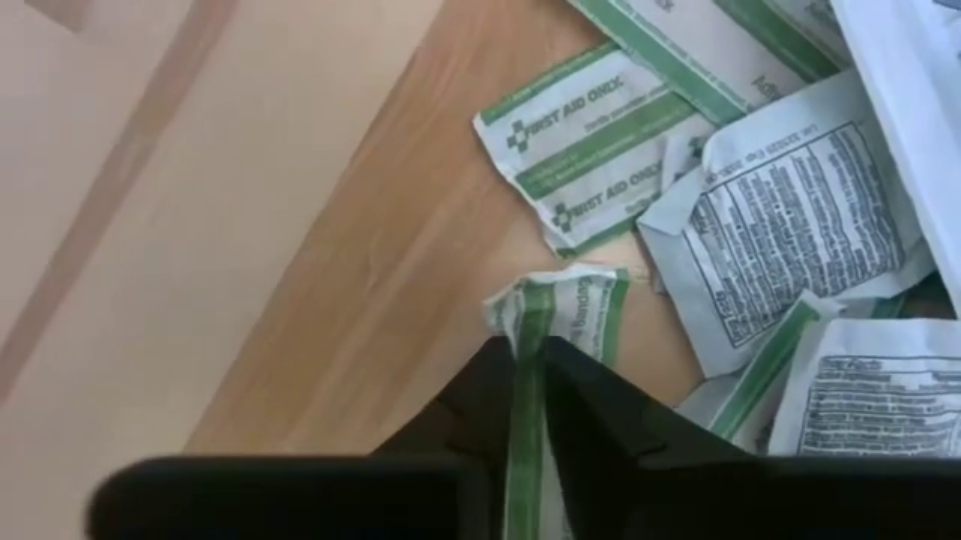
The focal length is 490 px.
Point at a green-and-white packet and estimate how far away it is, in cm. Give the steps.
Pixel: (575, 132)
Edge pixels: (521, 194), (672, 92)
Size in pixels = sqrt((672 - 521)**2 + (194 - 92)**2) = 182 px
Real size ~ 3.0 cm
Distance = focal length * real size / size in pixels = 490 * 3.0 / 182 = 8.1 cm
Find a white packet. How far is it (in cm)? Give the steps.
Pixel: (802, 224)
Edge pixels: (662, 279), (895, 171)
Size in pixels = sqrt((895 - 662)**2 + (279 - 171)**2) = 257 px
Real size ~ 4.1 cm
Distance = focal length * real size / size in pixels = 490 * 4.1 / 257 = 7.8 cm
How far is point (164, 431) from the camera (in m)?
0.085
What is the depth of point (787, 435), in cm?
8.4
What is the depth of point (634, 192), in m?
0.082
